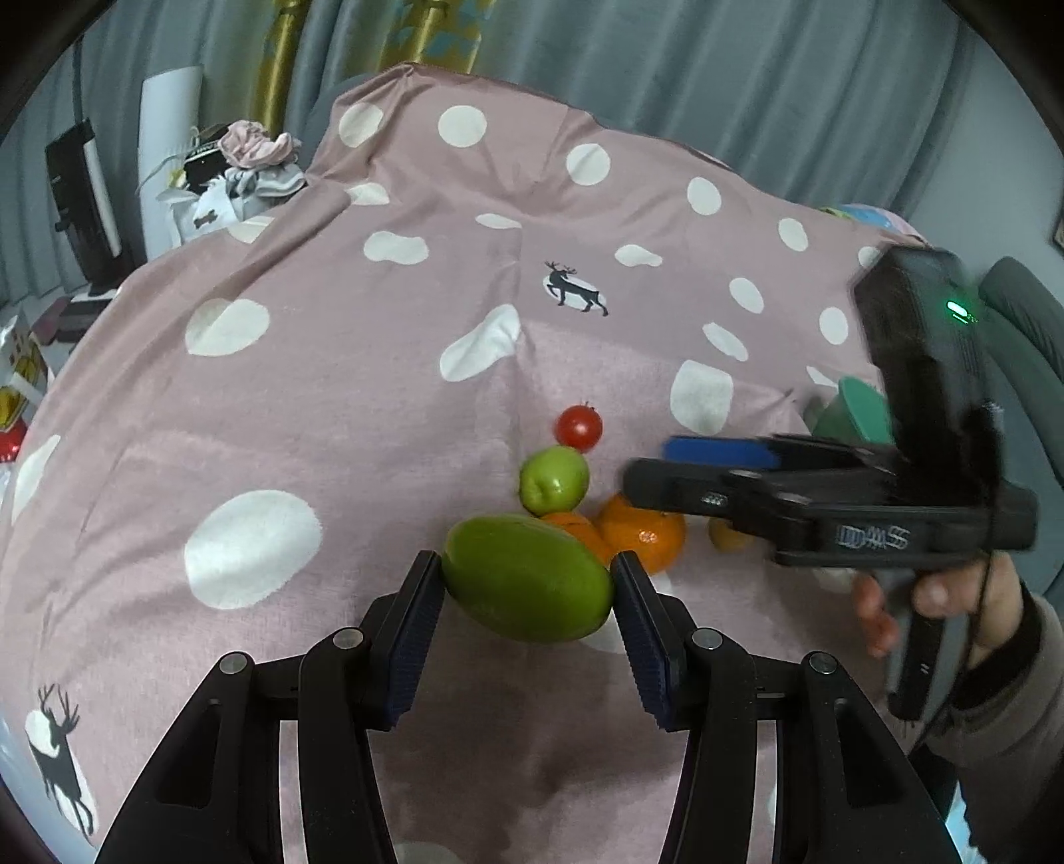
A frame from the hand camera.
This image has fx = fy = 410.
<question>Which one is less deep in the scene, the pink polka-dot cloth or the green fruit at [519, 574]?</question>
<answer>the green fruit</answer>
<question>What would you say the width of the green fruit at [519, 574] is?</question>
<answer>33 mm</answer>
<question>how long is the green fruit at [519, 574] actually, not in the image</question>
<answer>48 mm</answer>
